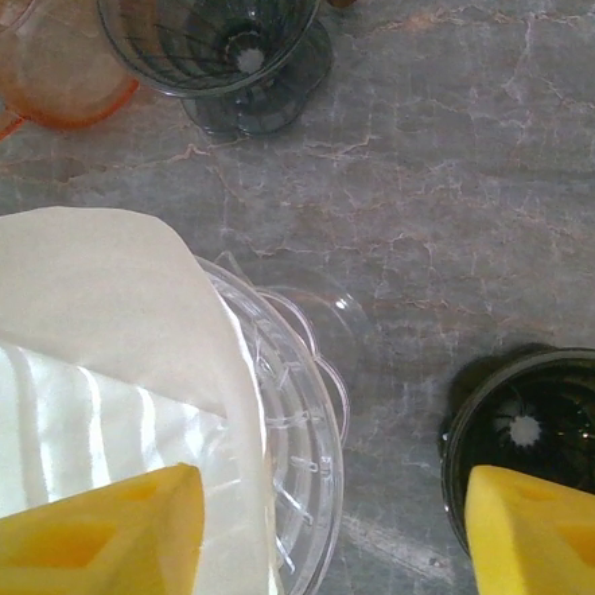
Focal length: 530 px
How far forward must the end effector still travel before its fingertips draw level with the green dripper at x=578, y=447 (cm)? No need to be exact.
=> 14 cm
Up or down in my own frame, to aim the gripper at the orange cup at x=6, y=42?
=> up
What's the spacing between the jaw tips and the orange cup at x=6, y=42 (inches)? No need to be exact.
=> 14 in
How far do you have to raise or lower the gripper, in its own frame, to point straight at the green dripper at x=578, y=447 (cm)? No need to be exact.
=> 12 cm down
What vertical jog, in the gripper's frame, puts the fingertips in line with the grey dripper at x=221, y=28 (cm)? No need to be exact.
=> 8 cm up
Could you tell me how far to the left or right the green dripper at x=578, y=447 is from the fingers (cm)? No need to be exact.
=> 13 cm right
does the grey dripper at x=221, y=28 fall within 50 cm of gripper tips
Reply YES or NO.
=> YES
